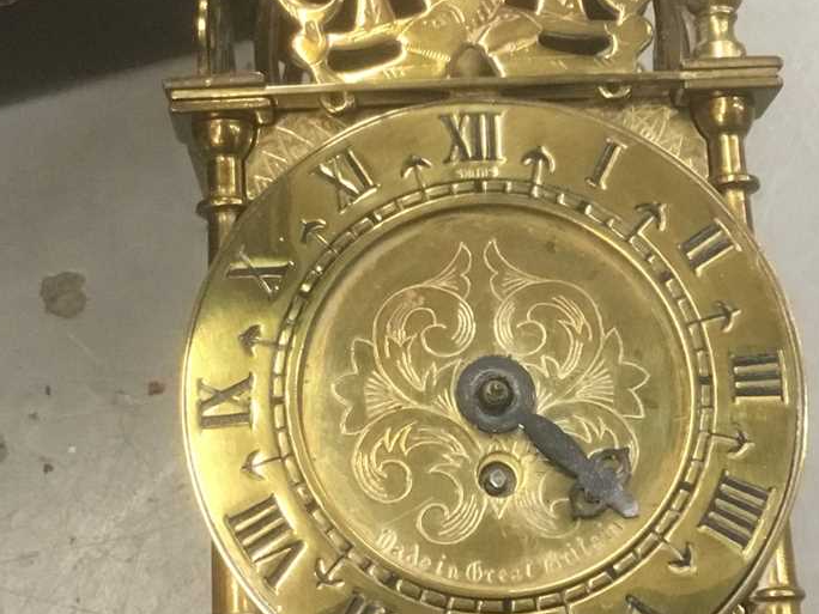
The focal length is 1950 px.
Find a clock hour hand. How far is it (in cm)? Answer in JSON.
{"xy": [519, 409], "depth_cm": 37.9}
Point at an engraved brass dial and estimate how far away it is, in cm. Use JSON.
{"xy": [490, 491], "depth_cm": 38.1}
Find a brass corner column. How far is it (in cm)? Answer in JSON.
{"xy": [778, 589], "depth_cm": 38.2}
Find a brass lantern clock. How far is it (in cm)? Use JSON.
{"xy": [491, 334], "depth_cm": 38.7}
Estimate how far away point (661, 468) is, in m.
0.383
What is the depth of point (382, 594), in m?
0.376
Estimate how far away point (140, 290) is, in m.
0.472
